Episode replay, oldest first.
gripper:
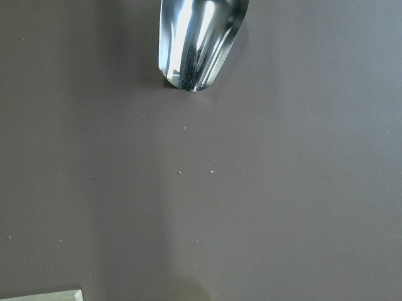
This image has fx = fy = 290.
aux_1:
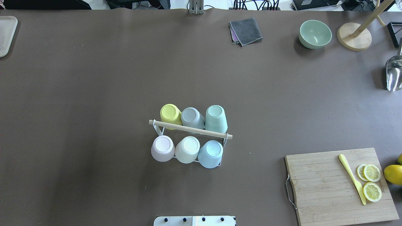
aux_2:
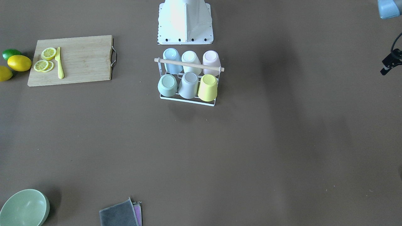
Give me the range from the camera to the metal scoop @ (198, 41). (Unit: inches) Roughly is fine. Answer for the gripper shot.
13
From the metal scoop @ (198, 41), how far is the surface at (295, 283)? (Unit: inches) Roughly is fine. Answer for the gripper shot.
12
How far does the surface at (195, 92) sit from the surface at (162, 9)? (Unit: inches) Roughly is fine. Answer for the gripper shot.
4
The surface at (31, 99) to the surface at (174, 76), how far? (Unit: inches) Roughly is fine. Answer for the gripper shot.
7
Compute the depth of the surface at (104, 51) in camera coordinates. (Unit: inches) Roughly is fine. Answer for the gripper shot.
14
